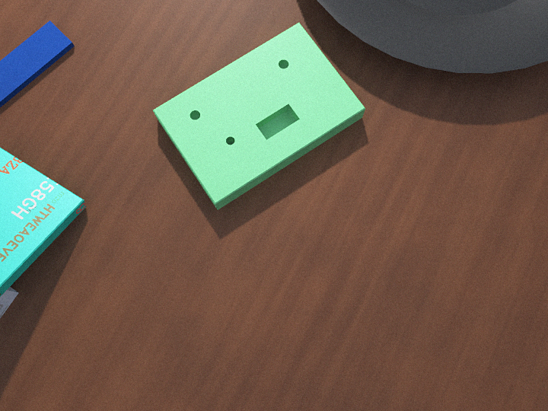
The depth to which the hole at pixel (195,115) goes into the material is 0.4 centimeters.
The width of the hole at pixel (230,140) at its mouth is 0.4 centimeters.
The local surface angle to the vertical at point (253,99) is 90°.
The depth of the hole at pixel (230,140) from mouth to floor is 0.7 centimeters.
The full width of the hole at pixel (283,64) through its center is 0.5 centimeters.
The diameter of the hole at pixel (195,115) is 0.5 centimeters.
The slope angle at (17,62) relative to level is 0°.
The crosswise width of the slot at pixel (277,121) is 0.9 centimeters.
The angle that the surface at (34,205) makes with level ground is 18°.
